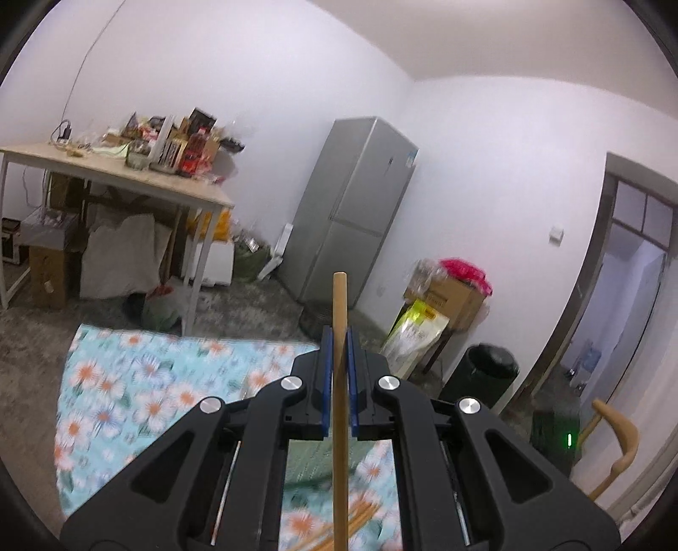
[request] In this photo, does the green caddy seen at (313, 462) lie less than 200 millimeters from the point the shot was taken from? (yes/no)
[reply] No
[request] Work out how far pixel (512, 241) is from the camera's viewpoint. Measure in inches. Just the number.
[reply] 60.1
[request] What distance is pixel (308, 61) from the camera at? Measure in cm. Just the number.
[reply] 181.3
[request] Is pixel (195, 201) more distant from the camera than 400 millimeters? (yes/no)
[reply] Yes
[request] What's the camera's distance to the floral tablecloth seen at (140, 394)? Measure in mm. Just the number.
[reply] 259
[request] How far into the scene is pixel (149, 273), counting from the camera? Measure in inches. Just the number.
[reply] 47.1
